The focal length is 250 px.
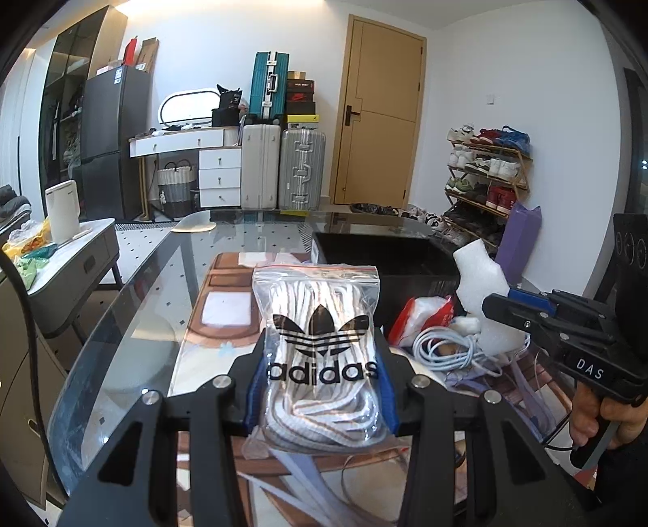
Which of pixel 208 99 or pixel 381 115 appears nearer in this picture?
pixel 208 99

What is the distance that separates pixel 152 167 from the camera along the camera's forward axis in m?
1.74

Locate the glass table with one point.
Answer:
[154,283]

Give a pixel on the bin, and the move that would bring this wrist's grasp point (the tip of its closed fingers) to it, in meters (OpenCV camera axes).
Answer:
[388,259], offset (0.092, -0.049, 0.210)

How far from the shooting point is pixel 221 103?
150.0cm

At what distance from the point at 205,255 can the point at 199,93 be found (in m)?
2.17

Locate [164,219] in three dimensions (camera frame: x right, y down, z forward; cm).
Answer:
(-138.6, -43.9, 182.9)

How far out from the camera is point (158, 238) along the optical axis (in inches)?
57.28

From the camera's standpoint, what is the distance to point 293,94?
1668 mm

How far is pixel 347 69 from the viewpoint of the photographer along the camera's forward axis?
1.85m

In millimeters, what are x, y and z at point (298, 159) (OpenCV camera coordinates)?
(-190, -858, 1794)

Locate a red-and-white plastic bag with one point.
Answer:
(421, 316)

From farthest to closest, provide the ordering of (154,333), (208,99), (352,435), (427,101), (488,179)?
(427,101), (208,99), (488,179), (154,333), (352,435)

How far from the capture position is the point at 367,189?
2562mm

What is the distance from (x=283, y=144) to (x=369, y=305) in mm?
1912

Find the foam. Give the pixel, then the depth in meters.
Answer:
(479, 276), 0.162 meters

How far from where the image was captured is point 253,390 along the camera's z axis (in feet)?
0.24

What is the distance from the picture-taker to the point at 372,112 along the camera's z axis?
2.14 metres

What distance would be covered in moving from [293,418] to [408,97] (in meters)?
2.93

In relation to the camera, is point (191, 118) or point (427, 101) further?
point (427, 101)

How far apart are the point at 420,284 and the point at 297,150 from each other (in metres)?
1.82
